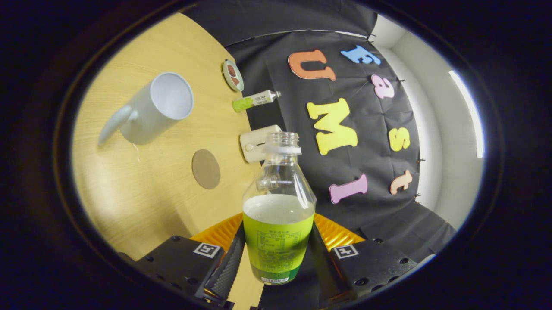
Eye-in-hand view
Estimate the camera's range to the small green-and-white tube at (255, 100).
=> Roughly 53.2 cm from the viewpoint.
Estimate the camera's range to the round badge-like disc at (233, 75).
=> Roughly 55.1 cm from the viewpoint.
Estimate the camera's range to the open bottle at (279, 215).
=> Roughly 9.5 cm from the viewpoint.
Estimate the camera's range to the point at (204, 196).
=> Roughly 27.8 cm from the viewpoint.
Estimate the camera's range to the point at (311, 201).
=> Roughly 10.8 cm from the viewpoint.
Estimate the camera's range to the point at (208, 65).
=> Roughly 38.9 cm from the viewpoint.
